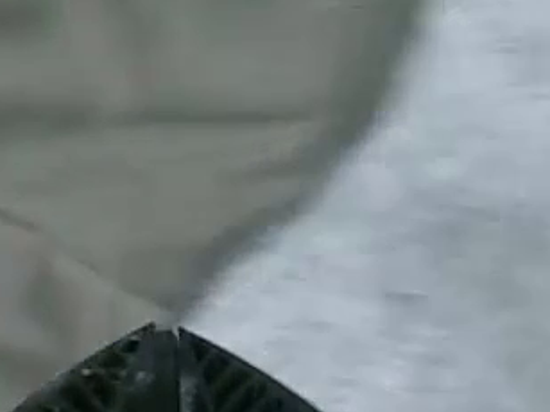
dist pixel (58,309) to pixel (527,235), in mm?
138
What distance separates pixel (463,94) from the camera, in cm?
23.0
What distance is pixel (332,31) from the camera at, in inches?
8.7
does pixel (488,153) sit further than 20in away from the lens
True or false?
false
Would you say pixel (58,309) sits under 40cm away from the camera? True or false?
true
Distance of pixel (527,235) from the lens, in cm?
24.4
